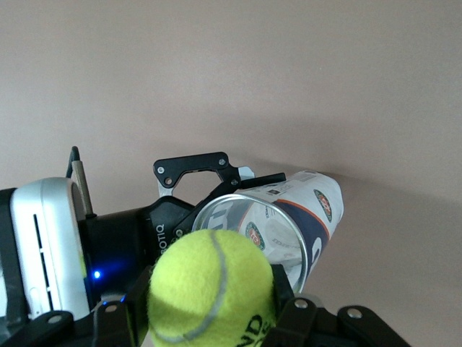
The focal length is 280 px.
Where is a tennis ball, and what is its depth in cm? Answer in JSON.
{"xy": [210, 288], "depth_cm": 11.4}
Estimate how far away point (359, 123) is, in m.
0.313
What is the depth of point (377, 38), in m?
0.291
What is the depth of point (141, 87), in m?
0.484
